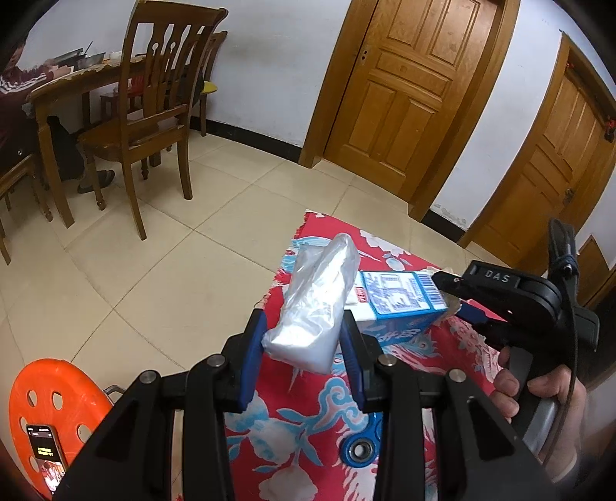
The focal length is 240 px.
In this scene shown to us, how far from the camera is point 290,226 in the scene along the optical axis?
1.155m

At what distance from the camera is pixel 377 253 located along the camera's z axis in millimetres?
288

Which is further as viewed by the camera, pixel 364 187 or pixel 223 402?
pixel 364 187

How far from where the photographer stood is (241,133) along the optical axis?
1649 mm

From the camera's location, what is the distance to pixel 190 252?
2.926ft

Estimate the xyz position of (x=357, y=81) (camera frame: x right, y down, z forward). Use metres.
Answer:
(0.375, -1.251, 1.339)

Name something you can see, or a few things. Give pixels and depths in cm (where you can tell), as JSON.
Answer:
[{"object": "blue fidget spinner", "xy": [360, 449], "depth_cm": 12.4}, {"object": "clear plastic bag", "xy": [314, 305]}, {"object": "red flowered cloth", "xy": [320, 420], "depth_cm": 14.2}, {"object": "orange stool", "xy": [50, 420]}]

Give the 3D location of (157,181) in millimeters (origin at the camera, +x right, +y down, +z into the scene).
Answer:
(-863, -431, 1142)

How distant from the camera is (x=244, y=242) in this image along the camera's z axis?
101.0 centimetres

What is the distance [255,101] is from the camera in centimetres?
144.4

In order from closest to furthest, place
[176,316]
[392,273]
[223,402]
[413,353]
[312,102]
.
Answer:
1. [223,402]
2. [392,273]
3. [413,353]
4. [176,316]
5. [312,102]

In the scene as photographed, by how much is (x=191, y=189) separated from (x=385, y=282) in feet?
3.836

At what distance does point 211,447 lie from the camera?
40 mm

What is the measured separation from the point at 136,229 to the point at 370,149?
5.298ft

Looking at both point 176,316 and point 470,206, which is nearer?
point 176,316

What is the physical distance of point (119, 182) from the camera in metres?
1.054

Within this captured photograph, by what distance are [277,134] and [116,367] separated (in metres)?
1.685

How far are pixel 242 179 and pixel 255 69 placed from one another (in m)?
0.862
